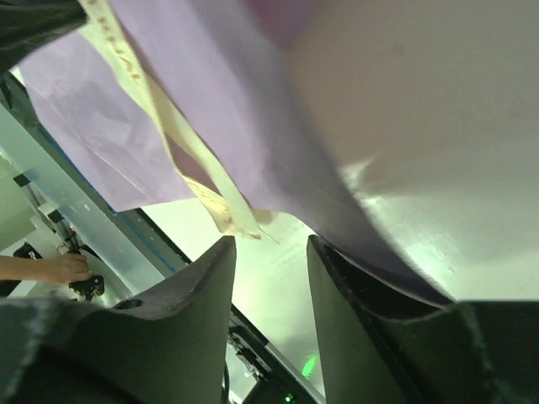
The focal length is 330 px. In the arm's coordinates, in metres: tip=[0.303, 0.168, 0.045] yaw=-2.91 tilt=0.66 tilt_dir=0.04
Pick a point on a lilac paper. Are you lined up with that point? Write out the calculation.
Lilac paper: at (205, 48)
Spot straight below the gripper: (308, 195)
Offset right in the picture ≈ -0.054 m
Offset up in the picture ≈ 0.061 m
Picture right, in the arm's axes = (cos(yaw), sin(yaw)) = (cos(-2.91), sin(-2.91)) = (-0.973, -0.230)
Picture up, in the arm's axes = (-sin(yaw), cos(yaw)) = (0.230, -0.973)
Move = offset right * picture right + offset up * picture up = -0.054 * (-0.973, -0.230) + 0.061 * (0.230, -0.973) = (0.067, -0.047) m
Target = tip + move = (0.303, 0.168) + (0.067, -0.047) = (0.370, 0.121) m
Distance to move = sqrt(0.067^2 + (-0.047)^2) = 0.082 m
Lined up (within 0.02 m)? 0.082 >= 0.02, so no
